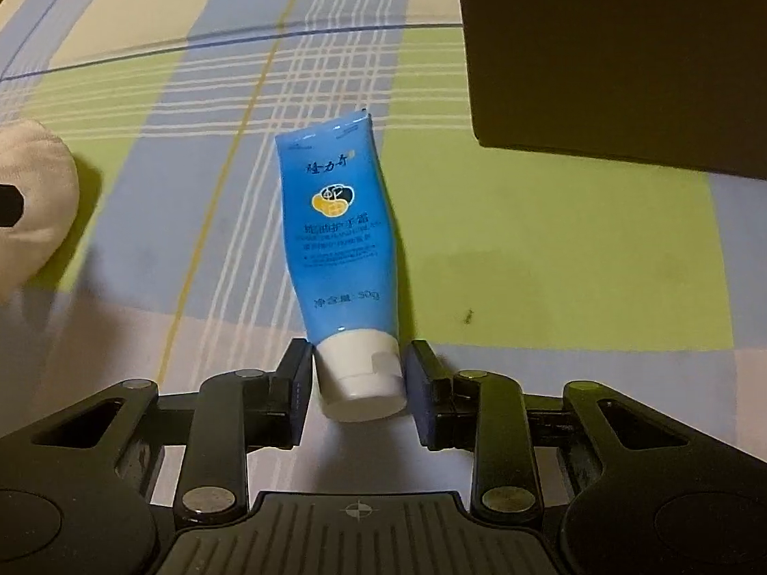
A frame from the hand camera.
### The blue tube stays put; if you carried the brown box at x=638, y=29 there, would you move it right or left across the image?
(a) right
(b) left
b

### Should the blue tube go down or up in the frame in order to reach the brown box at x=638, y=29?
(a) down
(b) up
b

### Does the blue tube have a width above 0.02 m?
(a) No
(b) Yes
b

